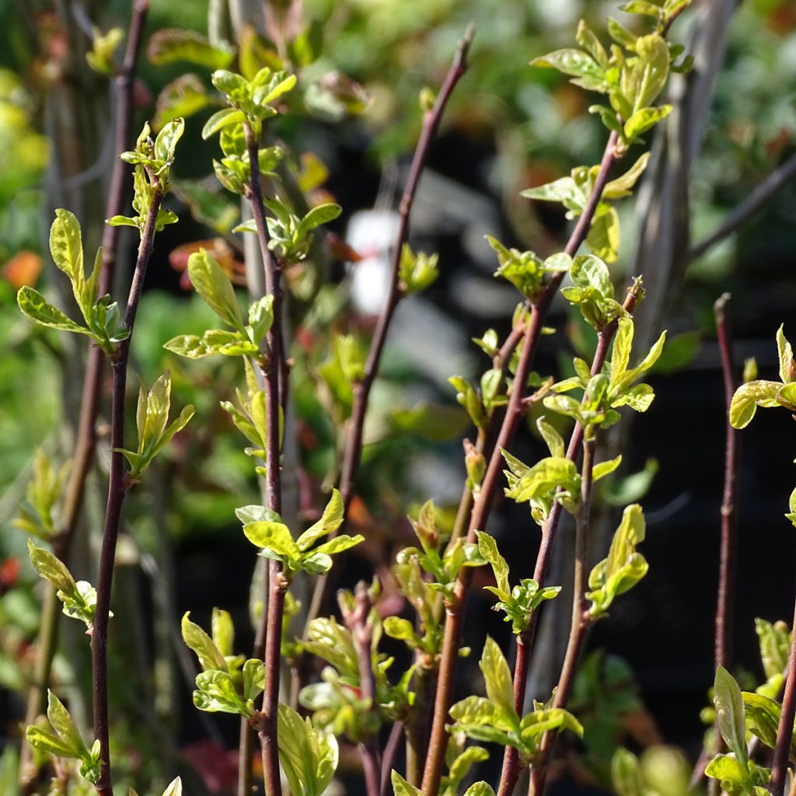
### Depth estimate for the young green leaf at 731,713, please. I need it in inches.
23.2 in

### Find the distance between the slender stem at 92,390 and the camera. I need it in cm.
78.2 cm

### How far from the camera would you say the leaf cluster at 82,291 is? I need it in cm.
57.2 cm

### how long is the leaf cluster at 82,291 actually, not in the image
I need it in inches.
2.1 in

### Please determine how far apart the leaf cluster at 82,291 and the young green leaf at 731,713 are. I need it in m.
0.271 m

